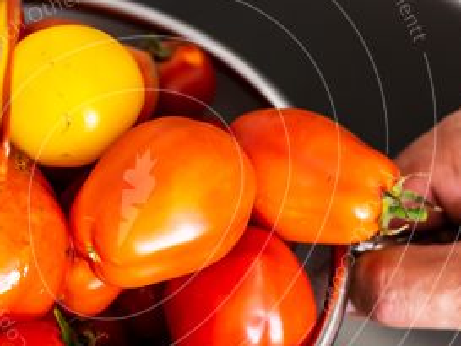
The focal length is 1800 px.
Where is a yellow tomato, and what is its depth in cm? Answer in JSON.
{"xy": [73, 95], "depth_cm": 57.4}
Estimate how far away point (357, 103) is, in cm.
74.7
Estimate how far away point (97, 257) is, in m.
0.560
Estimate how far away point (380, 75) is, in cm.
74.6
